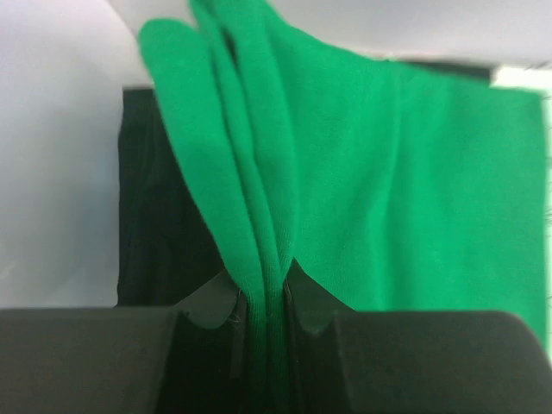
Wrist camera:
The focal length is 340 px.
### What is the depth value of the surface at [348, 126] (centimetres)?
18.3 centimetres

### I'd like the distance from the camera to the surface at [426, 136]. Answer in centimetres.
20.6 centimetres

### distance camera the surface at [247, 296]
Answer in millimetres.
95 millimetres

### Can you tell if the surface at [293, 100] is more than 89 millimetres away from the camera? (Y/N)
Y

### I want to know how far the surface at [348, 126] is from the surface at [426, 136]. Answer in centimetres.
5.9 centimetres

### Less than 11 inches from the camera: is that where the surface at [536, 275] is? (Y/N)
Y

